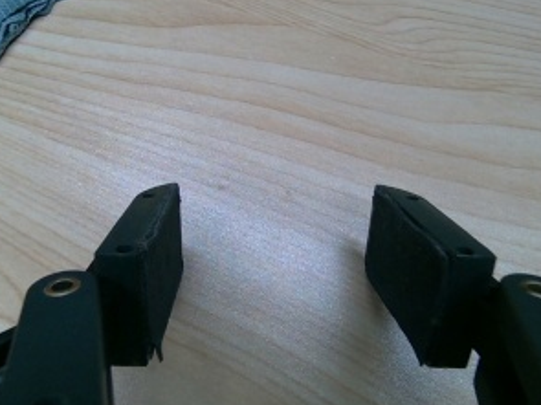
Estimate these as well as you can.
the spot at pixel (184, 167) depth estimate: 122 millimeters.
measured depth of the spot at pixel (336, 19): 162 millimeters.
the spot at pixel (165, 222) camera distance: 78 millimeters.
depth at the spot at pixel (70, 30): 151 millimeters.
the spot at pixel (373, 314) distance from lens: 103 millimeters.
the spot at pixel (70, 30) / the spot at pixel (356, 96) distance: 113 millimeters.
the spot at pixel (356, 96) depth (from camera): 141 millimeters.
